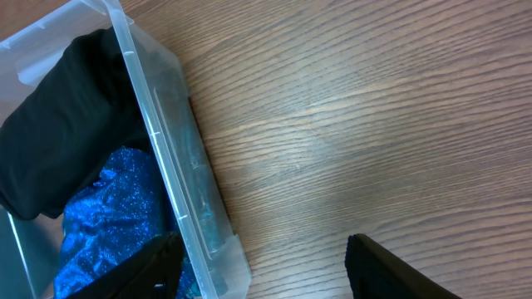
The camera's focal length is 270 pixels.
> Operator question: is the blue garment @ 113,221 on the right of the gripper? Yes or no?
No
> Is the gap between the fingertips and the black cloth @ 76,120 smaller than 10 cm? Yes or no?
No
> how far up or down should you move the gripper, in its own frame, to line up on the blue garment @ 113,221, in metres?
0.112 m down
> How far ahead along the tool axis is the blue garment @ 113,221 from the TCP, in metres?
0.147 m
